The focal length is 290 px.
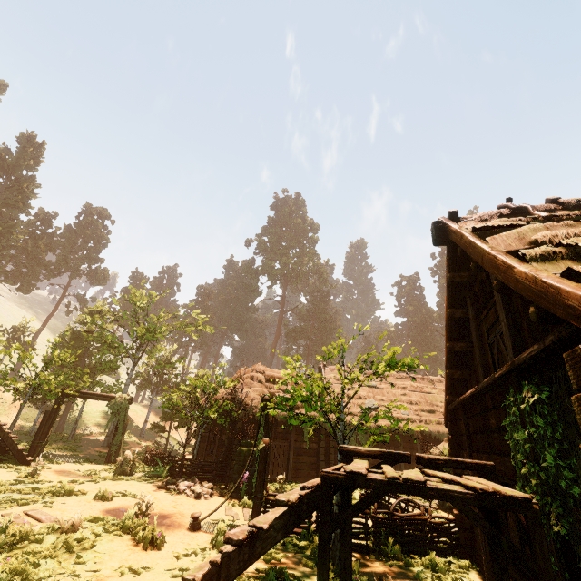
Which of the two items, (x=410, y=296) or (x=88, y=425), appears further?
(x=410, y=296)

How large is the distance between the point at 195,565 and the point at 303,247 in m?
57.8

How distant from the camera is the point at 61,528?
6141 mm

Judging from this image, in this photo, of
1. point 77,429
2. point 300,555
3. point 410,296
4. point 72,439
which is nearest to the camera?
point 300,555

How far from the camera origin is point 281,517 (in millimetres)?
3570

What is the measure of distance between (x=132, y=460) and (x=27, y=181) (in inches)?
1810

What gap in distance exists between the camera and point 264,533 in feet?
11.7

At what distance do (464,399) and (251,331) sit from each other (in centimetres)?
6271

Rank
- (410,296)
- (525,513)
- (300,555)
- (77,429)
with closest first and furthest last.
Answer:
1. (525,513)
2. (300,555)
3. (77,429)
4. (410,296)

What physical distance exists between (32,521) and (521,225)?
12817mm

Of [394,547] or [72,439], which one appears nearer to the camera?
[394,547]

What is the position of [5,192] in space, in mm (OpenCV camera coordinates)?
(-39677, -13732, 40500)

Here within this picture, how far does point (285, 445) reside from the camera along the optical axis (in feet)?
56.1

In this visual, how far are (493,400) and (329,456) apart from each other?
1577cm

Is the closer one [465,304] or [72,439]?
[465,304]

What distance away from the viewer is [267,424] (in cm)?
909

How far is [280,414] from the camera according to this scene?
657 inches

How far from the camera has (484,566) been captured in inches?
243

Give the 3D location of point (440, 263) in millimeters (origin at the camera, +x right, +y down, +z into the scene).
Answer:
(33520, -5975, 64812)

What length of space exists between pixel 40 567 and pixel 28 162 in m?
53.2

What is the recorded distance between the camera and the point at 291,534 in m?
7.80

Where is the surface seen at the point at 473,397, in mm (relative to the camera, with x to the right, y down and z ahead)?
(4004, 2335, 6359)

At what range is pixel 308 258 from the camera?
5994cm
